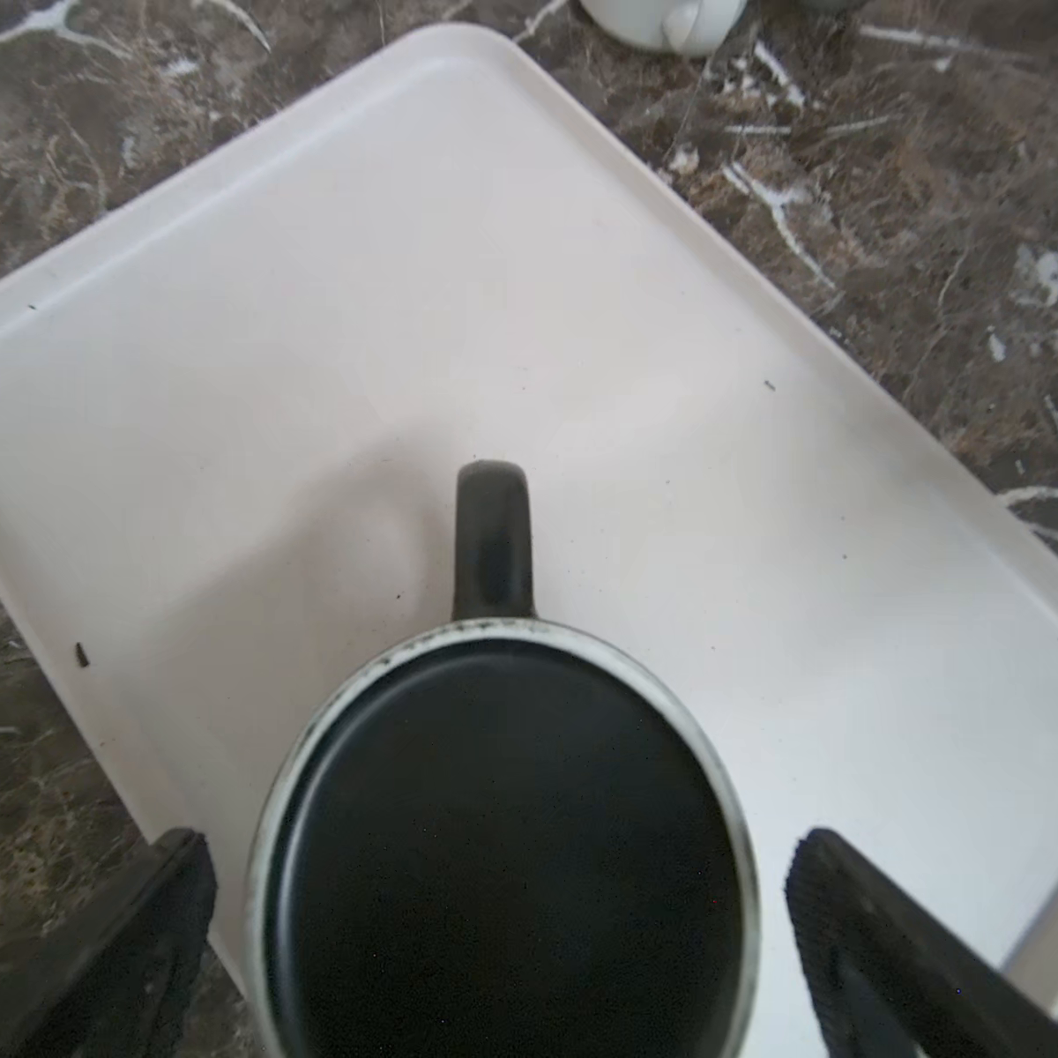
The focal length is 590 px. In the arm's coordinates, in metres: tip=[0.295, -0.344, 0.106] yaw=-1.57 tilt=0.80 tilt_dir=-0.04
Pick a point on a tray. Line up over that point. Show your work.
Tray: at (487, 275)
Where the gripper would land: (494, 873)
Error right in the image ≈ 0.001 m
Error up in the image ≈ 0.184 m
Image right, in the arm's axes = (cos(yaw), sin(yaw)) = (cos(-1.57), sin(-1.57)) = (0.001, -1.000)
Image up, in the arm's axes = (-sin(yaw), cos(yaw)) = (1.000, 0.001)
Move = error right × image right + error up × image up = 0.001 × (0.001, -1.000) + 0.184 × (1.000, 0.001) = (0.184, -0.001) m
Target = tip + move = (0.295, -0.344) + (0.184, -0.001) = (0.479, -0.345) m
Length of the move = √(0.184² + (-0.001)²) = 0.184 m
Lined up already (within 0.02 m)? 0.184 ≥ 0.02, so no
